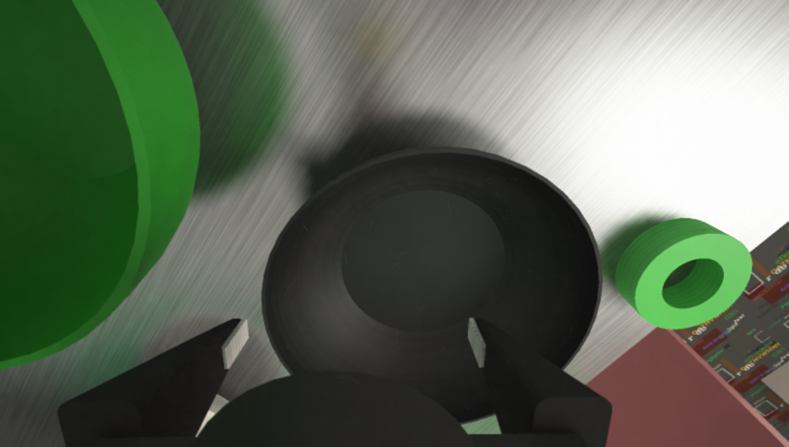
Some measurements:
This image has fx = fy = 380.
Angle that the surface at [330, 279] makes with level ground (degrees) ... 38
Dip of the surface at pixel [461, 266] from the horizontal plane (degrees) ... 0
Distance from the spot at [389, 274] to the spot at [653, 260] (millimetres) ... 137
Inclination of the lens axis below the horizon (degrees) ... 65
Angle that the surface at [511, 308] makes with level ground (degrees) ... 42
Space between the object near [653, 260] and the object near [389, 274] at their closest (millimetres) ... 41
